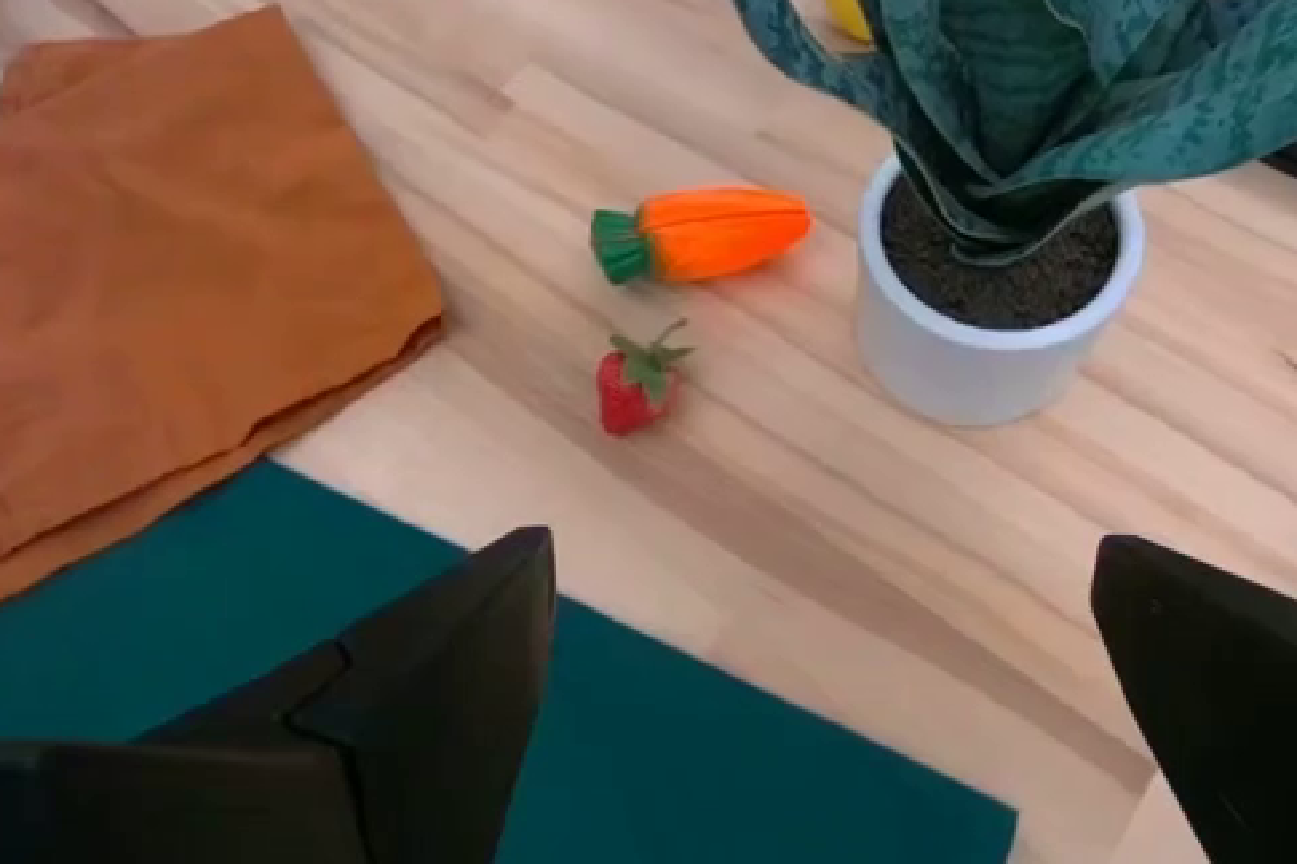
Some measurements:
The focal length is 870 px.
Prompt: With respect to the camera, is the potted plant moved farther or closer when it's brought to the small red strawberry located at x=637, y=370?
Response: farther

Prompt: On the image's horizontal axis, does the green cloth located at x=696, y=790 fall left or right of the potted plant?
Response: left

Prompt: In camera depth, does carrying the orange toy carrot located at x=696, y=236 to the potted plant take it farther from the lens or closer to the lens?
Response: closer

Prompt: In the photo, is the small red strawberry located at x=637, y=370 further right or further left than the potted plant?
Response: left

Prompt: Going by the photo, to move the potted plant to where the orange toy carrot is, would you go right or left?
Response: left

